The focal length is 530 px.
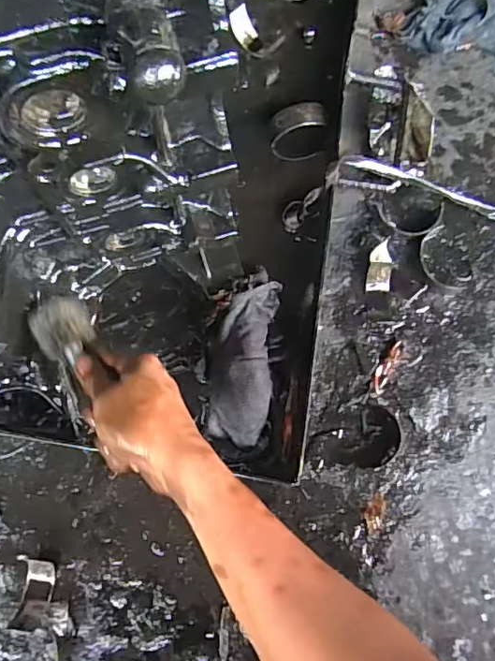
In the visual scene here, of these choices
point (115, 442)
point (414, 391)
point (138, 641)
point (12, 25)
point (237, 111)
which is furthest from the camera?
point (237, 111)

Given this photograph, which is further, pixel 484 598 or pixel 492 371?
pixel 492 371

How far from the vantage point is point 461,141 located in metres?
0.61

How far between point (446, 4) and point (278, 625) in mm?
677

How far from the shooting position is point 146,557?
0.49 meters

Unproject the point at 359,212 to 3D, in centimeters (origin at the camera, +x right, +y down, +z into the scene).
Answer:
(12.2, -12.7, 58.2)

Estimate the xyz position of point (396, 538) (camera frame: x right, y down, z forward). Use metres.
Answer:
(0.140, 0.196, 0.500)

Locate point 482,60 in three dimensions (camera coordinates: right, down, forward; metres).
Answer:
(0.278, -0.320, 0.640)

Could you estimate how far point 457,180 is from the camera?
59.7 cm

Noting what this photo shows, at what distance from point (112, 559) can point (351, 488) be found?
0.23 meters

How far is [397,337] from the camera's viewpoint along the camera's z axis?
54.7 cm

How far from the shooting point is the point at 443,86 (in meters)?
0.63

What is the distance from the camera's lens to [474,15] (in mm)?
622

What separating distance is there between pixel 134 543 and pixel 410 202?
450 mm

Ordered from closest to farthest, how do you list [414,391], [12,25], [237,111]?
[12,25]
[414,391]
[237,111]

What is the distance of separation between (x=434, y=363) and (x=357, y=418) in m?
0.10

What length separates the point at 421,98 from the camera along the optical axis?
1.850 ft

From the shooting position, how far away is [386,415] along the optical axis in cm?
51.8

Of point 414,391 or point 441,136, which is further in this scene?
point 441,136

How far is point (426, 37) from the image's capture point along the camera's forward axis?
2.057ft

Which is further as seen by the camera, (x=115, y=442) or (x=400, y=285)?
(x=400, y=285)

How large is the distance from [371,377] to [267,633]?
11.29 inches

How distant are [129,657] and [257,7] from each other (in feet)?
2.27
